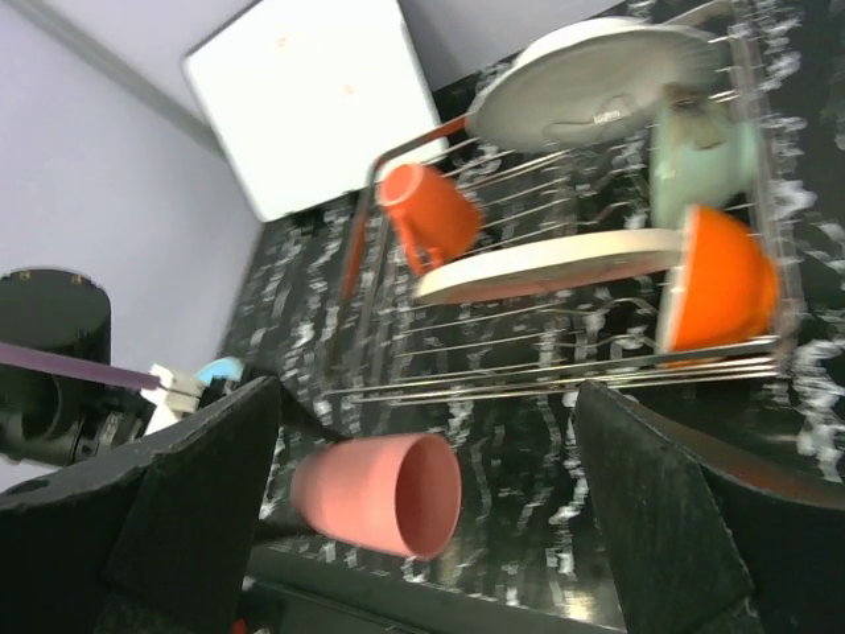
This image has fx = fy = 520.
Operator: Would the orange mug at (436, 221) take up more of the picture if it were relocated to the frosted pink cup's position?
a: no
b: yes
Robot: b
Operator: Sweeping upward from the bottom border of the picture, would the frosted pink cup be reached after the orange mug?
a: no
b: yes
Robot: a
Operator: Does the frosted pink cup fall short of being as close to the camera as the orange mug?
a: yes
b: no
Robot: b
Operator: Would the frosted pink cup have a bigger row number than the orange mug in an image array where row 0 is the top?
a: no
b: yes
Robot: b
